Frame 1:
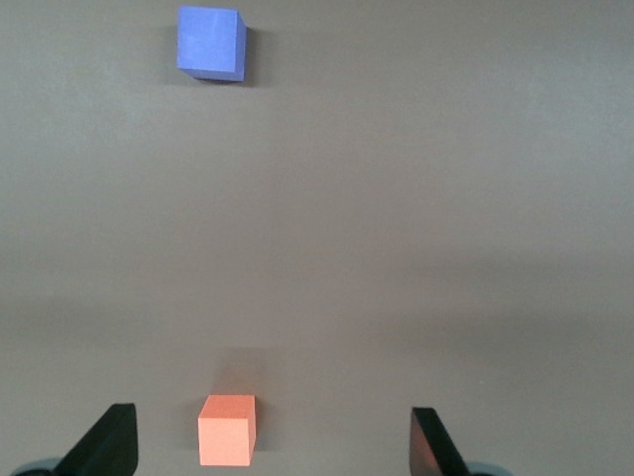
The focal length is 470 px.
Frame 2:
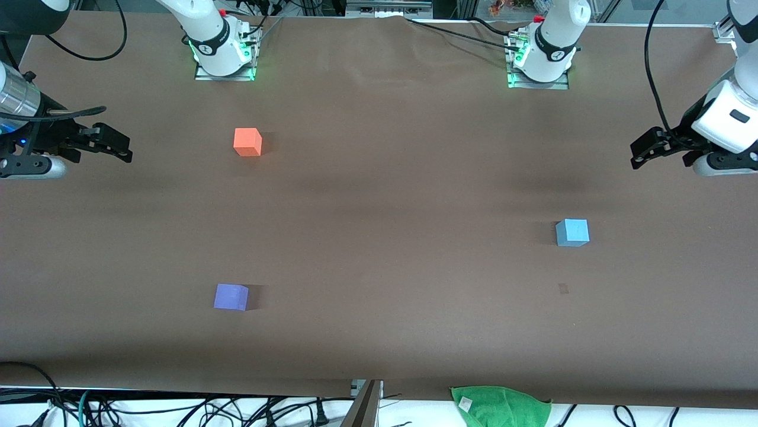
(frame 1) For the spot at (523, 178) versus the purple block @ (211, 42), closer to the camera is the purple block @ (211, 42).
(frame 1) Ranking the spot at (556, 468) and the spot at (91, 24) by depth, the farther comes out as the spot at (556, 468).
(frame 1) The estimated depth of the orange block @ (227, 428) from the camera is 21.6 inches.
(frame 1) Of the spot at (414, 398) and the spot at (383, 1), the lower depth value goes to the spot at (383, 1).
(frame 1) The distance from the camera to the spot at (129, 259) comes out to 22.5 inches.
